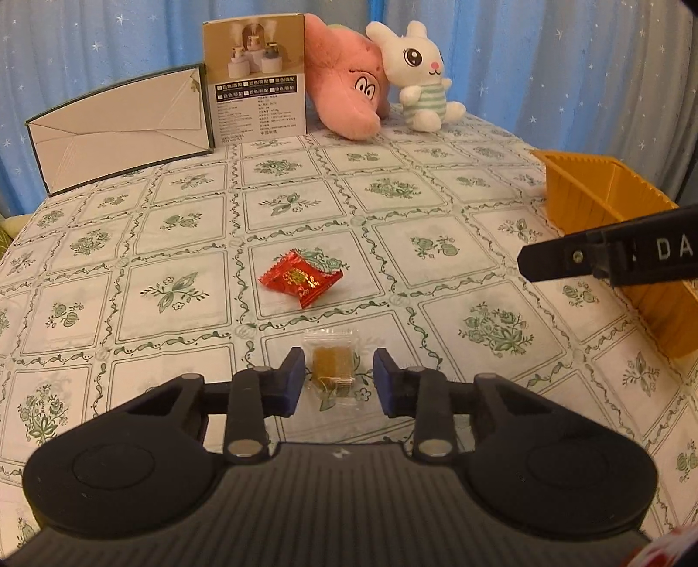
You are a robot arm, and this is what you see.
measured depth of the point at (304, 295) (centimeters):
19
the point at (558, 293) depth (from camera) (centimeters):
21
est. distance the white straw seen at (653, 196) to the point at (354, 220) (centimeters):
Can't see any white straw.
